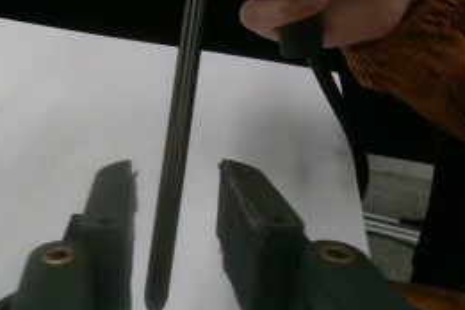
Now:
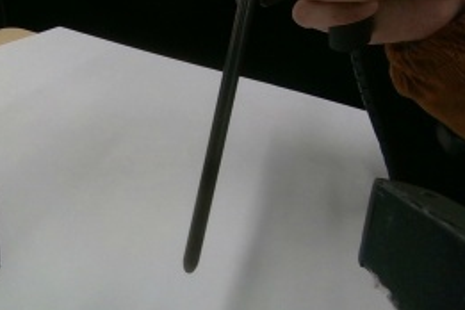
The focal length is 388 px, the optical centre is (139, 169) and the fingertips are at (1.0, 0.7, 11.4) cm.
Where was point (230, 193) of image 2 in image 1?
[202, 176]
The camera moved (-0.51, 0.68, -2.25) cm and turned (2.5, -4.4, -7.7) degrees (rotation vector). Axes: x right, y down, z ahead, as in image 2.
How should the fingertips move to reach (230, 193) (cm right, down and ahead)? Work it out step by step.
Same point in image 1: (202, 176)
Lens distortion: small
With the camera's turn undone = (202, 176) rotated by (-2.5, 4.4, 7.7) degrees = (230, 204)
Parallax in y = 204 - 193 = 11 px
Pixels from centre = 204 - 169 = 35 px
Depth = (focal length × move down - pixels from centre × move ahead) / parallax = (388 × 0.68 - 35 × (-2.25)) / 11 = (263.84 - (-78.75)) / 11 = 342.59 / 11 = 31.1 cm
Right of the camera = (x - centre x) × depth / focal length = (230 - 139) × 31.1 / 388 = 7.3 cm
Down from the camera = (y - centre y) × depth / focal length = (193 - 169) × 31.1 / 388 = 1.9 cm
Offset = (right, down, depth) - fingertips = (7.3, 1.9, 31.1) - (1.0, 0.7, 11.4) = (6.3, 1.2, 19.7) cm
Between the fingers? no
